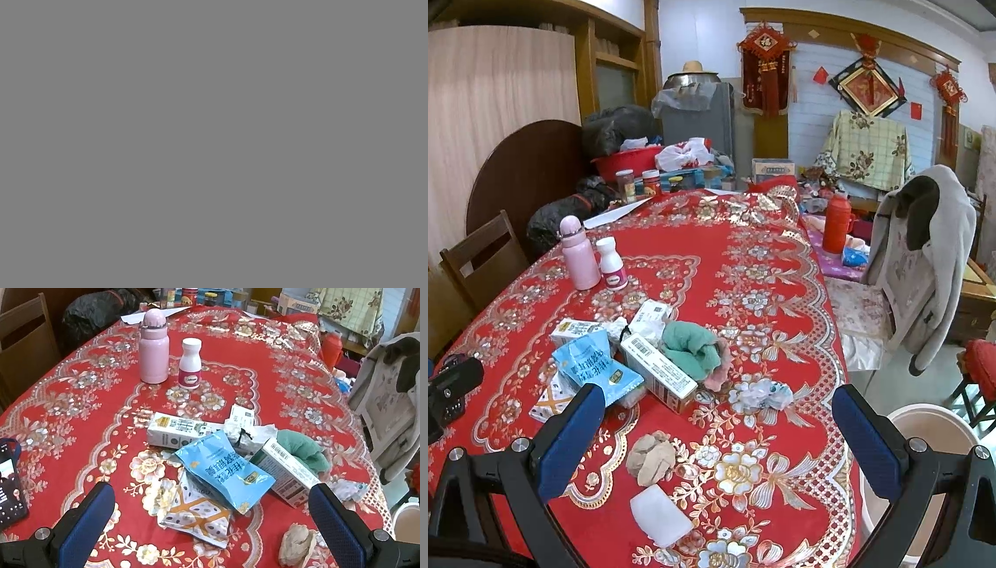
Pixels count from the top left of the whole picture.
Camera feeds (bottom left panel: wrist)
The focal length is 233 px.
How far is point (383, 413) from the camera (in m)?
0.826
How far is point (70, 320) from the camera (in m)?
0.781
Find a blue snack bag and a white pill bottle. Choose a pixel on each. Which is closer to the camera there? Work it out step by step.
Blue snack bag: at (226, 470), depth ≈ 30.1 cm
White pill bottle: at (190, 364), depth ≈ 48.0 cm
Compare the depths: 30.1 < 48.0
Closer to the camera: blue snack bag
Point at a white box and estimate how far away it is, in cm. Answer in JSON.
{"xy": [287, 477], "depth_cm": 29.7}
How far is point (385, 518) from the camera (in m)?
0.300
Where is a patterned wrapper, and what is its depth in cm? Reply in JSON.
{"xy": [196, 513], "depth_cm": 25.3}
